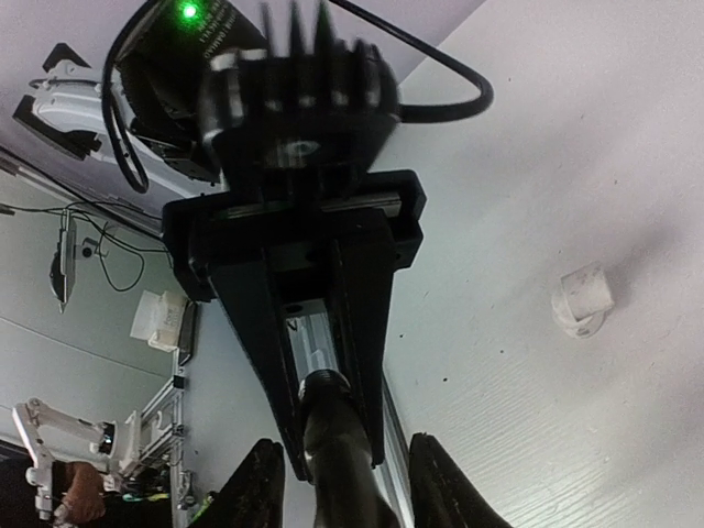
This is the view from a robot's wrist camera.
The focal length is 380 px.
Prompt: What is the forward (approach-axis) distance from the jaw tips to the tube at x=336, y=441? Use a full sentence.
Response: Along the gripper's pointing direction, the tube at x=336, y=441 lies ahead of the fingertips by 9 millimeters.

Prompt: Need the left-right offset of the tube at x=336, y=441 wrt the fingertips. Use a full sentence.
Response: Laterally, the tube at x=336, y=441 lies away from the gripper tips by 5 millimeters left.

